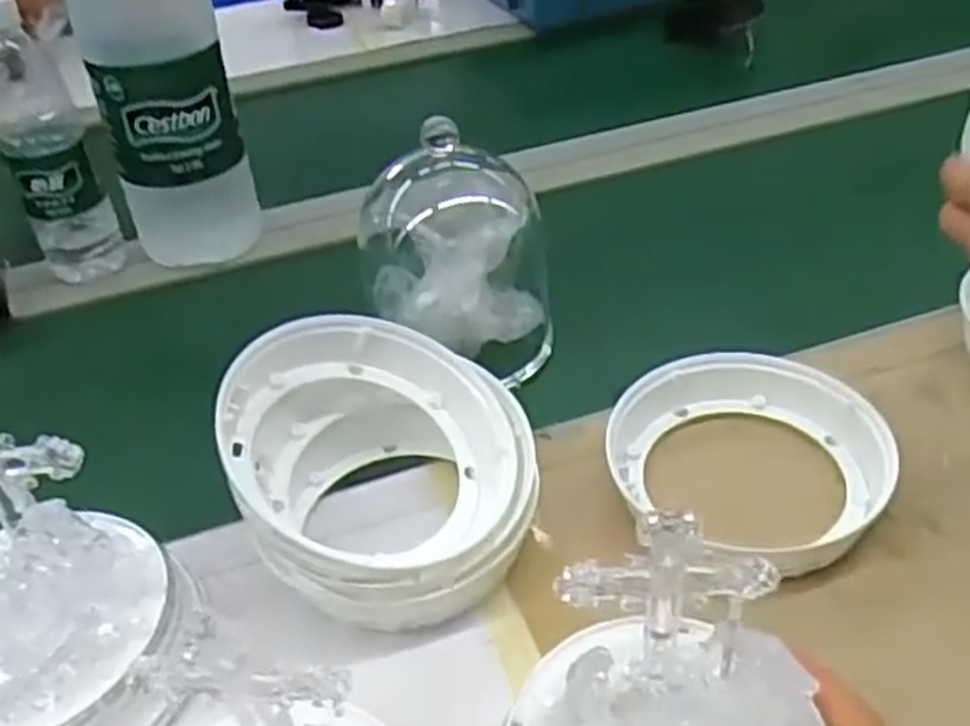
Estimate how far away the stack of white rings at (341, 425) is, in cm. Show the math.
Opposite edges: (221, 464), (539, 466)
Actual size ≈ 17.2 cm
Size in the image = √((539 - 221)² + (466 - 464)²) = 318 px
Focal length ≈ 950 px
Depth = focal length · actual size / size in the image = 950 · 17.2 / 318 = 51.4 cm
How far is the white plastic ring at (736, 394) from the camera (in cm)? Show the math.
Opposite edges: (607, 463), (899, 463)
Actual size ≈ 16.9 cm
Size in the image = 899 - 607 = 292 px
Depth = focal length · actual size / size in the image = 950 · 16.9 / 292 = 55.0 cm
